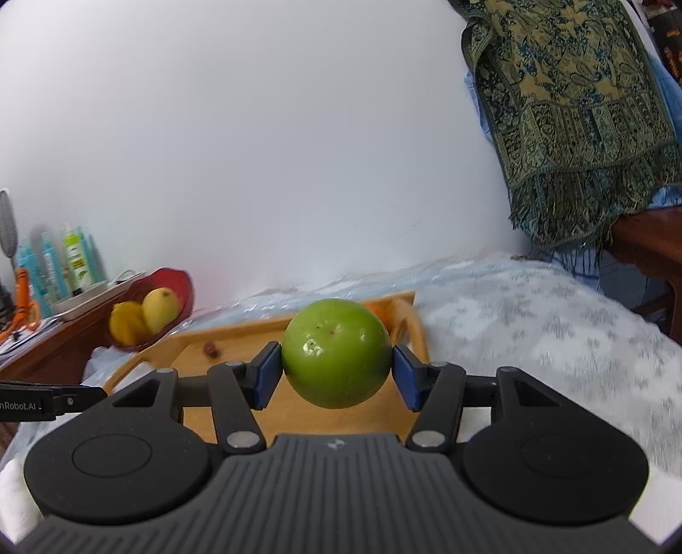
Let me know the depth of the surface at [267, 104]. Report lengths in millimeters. 635 mm
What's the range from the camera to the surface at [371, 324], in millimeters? 132 mm
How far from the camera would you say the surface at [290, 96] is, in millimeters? 626 mm
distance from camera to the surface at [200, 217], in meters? 0.724 m
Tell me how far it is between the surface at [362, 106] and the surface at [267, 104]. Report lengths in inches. 8.5 in
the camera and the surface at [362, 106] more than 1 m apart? No
